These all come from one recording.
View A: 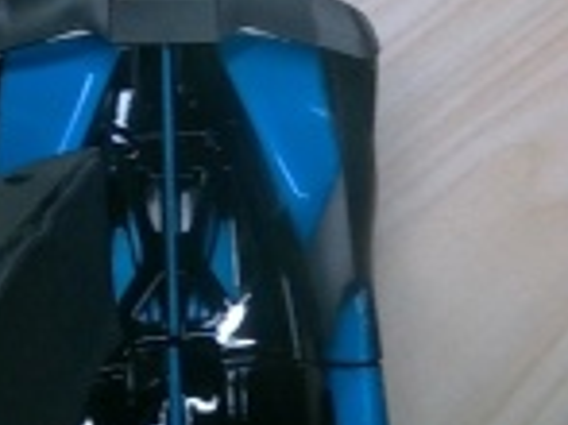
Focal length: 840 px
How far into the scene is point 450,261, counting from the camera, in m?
0.162 metres.

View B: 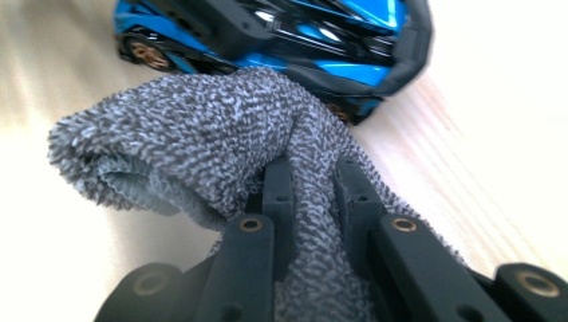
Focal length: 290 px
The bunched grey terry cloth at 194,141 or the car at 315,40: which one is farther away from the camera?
The car.

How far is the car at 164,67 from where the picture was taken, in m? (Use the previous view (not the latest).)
0.133 metres.

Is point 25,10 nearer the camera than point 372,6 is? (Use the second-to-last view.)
Yes.

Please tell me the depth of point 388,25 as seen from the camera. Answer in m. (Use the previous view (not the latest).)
0.174 metres.

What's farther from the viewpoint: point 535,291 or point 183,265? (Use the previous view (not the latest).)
Point 535,291.

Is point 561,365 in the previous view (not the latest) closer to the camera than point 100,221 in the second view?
No.

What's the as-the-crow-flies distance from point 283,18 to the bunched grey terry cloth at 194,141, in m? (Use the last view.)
0.081 metres.

